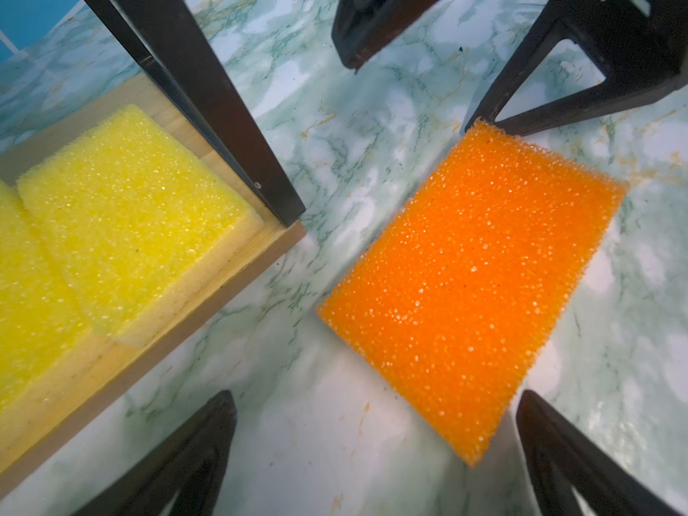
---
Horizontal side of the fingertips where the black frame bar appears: left
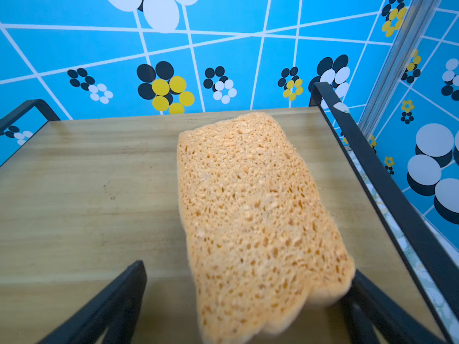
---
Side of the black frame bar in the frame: right.
